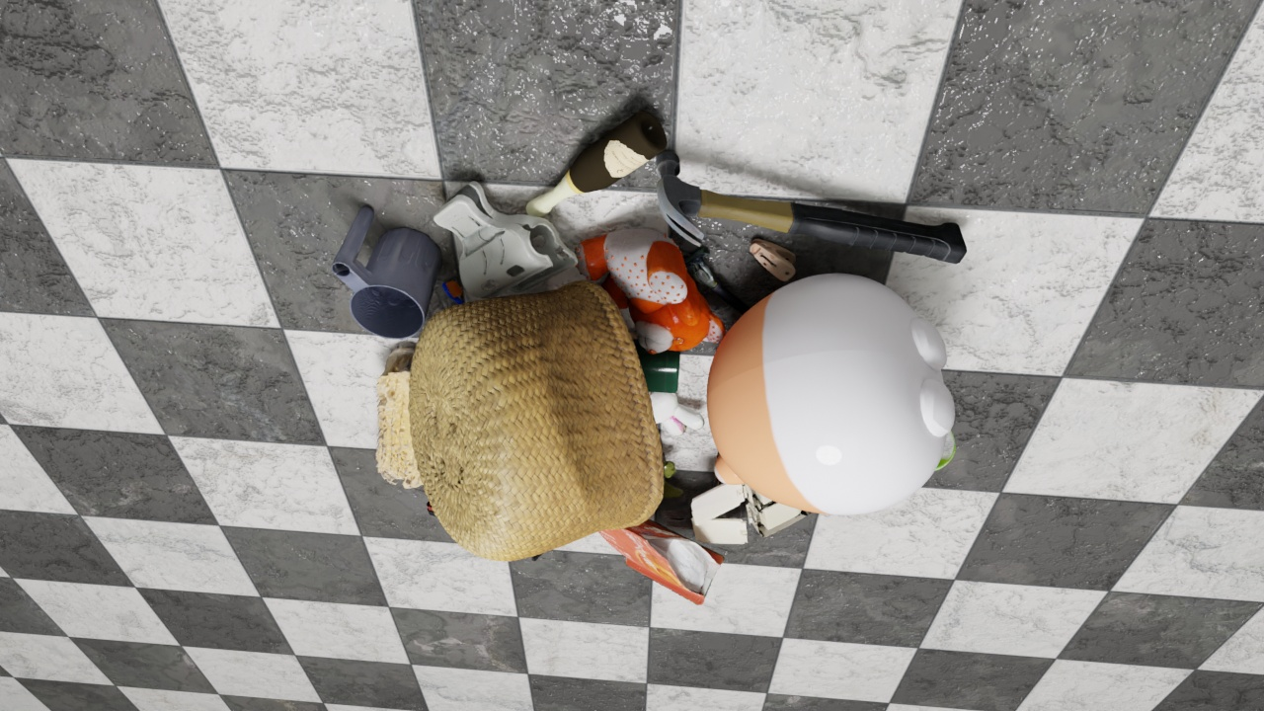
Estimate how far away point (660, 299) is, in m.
0.98
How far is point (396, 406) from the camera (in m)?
1.23
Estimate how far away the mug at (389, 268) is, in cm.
102.4
